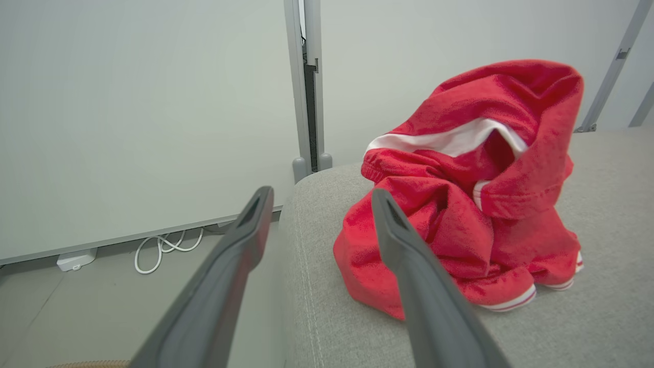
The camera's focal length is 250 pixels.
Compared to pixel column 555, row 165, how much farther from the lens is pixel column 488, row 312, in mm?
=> 40 mm
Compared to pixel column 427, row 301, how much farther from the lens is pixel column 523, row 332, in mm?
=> 132 mm
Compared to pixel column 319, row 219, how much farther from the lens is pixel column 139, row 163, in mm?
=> 268 mm
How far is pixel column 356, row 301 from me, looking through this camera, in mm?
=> 239 mm
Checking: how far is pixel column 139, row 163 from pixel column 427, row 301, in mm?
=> 746 mm
